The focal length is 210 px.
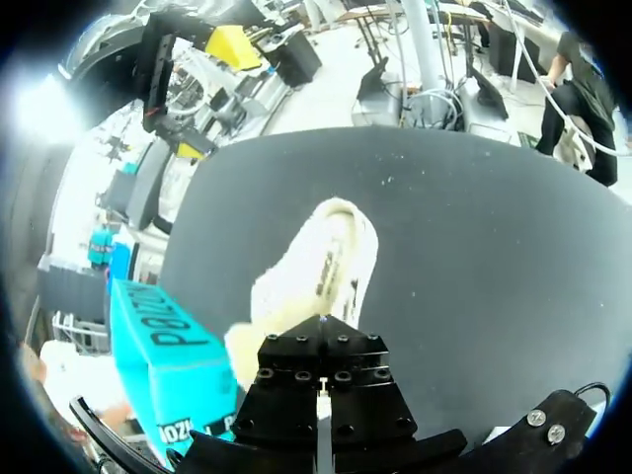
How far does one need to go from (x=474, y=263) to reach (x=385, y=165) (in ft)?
0.540

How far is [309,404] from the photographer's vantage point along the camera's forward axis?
56 millimetres

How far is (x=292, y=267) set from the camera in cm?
20.3

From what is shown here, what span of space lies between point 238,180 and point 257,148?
0.077 metres

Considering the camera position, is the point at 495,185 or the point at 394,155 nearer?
the point at 495,185

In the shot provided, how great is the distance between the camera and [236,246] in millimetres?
332

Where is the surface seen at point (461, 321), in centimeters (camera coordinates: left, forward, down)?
(-14.2, 17.4, 8.0)

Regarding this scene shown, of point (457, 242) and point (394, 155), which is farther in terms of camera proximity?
point (394, 155)

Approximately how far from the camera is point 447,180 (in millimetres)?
214

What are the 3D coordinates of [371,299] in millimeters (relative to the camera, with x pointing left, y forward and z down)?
(-51, 222, 61)

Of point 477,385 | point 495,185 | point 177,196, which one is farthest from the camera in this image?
point 177,196

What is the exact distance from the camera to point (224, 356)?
0.258 metres

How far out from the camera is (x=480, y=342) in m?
0.158

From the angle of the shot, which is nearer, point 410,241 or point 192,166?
point 410,241

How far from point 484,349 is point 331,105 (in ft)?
5.787

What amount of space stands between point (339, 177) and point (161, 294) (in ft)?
1.627

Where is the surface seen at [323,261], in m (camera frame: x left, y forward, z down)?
(0.002, 0.228, 0.018)

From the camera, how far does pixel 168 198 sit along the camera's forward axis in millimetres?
2137

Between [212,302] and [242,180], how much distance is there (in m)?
0.239

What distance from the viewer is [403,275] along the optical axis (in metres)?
0.214

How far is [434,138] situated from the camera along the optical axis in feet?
0.763

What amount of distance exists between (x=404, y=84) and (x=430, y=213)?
0.788 m

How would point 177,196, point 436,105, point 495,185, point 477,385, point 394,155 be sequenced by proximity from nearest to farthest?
1. point 477,385
2. point 495,185
3. point 394,155
4. point 436,105
5. point 177,196
